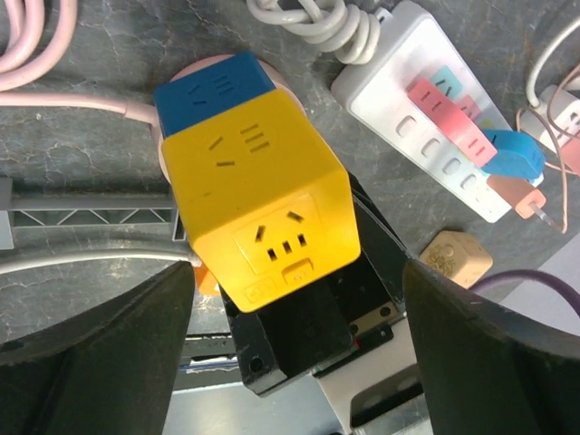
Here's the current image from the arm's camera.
[request] If a laser pointer held at the blue cube at (x=192, y=99) put its dot on the white power strip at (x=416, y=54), in which direction across the image was it shining, right or left?
[reply] Right
[request] If a grayscale depth render shows close things white and distant things black, which would be whiter, the beige cube at (x=454, y=254) or the white power strip?
[reply] The white power strip
[request] Sweeping upward from the bottom border of the picture, would the beige cube at (x=454, y=254) be reached before the white power strip?
[reply] Yes
[request] A robot computes the horizontal offset from the white power strip to the blue cube at (x=192, y=99) in image pixels, with x increasing rightward. Is that offset positive or negative?
[reply] Negative
